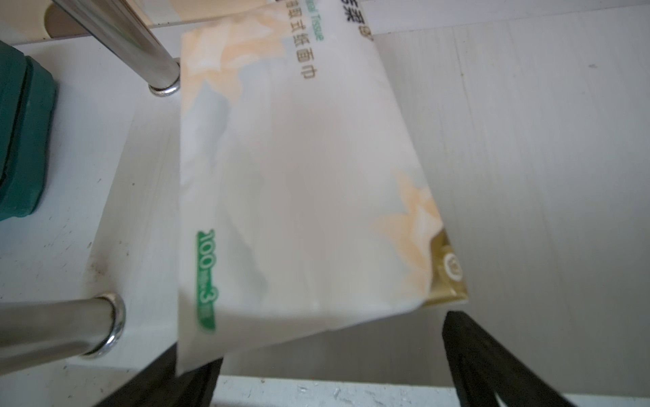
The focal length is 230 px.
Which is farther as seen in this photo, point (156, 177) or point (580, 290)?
point (156, 177)

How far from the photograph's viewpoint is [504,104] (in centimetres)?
13.8

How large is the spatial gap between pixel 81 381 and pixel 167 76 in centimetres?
23.0

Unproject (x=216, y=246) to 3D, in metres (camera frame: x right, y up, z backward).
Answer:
(-0.036, -0.014, -0.073)

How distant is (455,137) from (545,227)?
0.062m

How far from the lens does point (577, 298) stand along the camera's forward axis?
103 mm

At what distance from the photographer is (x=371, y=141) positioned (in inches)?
3.31

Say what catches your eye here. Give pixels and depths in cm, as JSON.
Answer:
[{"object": "white pack", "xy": [299, 176], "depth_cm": 8.1}, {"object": "shelf", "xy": [151, 211], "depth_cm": 14.5}]

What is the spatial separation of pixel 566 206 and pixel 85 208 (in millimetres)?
387

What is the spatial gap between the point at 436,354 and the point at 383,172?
0.271 ft

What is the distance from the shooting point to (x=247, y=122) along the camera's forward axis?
90 millimetres

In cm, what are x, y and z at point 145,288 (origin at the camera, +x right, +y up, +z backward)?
(-10.5, -4.7, -12.9)

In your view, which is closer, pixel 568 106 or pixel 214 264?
pixel 214 264

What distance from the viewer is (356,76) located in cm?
9.3

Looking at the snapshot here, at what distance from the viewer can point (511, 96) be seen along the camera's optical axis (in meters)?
0.140

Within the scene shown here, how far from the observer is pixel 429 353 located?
0.337 ft

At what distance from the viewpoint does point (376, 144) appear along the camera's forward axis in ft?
0.274

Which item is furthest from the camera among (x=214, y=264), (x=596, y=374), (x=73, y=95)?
(x=73, y=95)
